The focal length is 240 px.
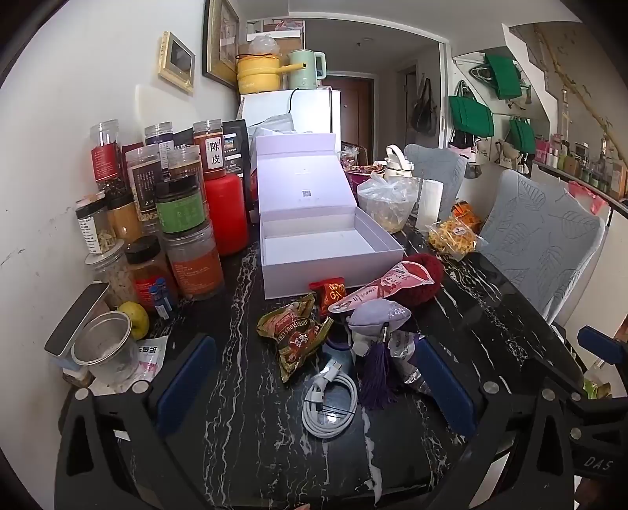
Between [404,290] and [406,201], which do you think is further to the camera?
[406,201]

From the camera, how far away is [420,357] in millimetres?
99

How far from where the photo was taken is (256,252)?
18.90 inches

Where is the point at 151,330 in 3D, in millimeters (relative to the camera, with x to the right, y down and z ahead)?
(-239, 96, 289)

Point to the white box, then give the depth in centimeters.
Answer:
(334, 259), 34.5 centimeters

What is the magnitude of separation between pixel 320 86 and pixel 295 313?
127.1cm

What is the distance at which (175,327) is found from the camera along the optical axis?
300mm

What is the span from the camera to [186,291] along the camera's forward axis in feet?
1.12

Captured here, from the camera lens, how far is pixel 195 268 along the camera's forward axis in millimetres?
324

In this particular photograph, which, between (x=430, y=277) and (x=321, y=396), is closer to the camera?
(x=321, y=396)

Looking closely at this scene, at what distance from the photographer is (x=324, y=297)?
323 mm

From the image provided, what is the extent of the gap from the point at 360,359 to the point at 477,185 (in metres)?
2.47

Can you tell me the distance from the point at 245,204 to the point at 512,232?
0.79m

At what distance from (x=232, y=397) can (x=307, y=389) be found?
0.08m

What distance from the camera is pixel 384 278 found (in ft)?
1.04

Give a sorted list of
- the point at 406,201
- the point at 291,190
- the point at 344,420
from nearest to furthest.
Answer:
the point at 344,420 < the point at 406,201 < the point at 291,190

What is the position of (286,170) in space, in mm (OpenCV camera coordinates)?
(-67, -242, 580)

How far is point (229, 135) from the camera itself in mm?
482
